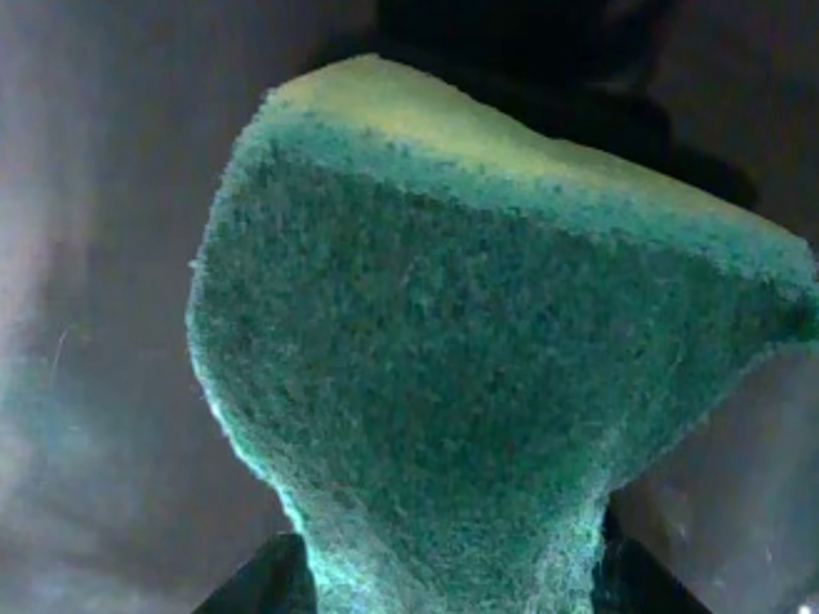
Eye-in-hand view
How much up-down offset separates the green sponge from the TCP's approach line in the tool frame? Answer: In the eye-in-hand camera, the up/down gap between the gripper's aim and the green sponge is 3.7 cm up.
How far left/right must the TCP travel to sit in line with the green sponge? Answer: The TCP must translate sideways to align with the green sponge, by 0.4 cm right.
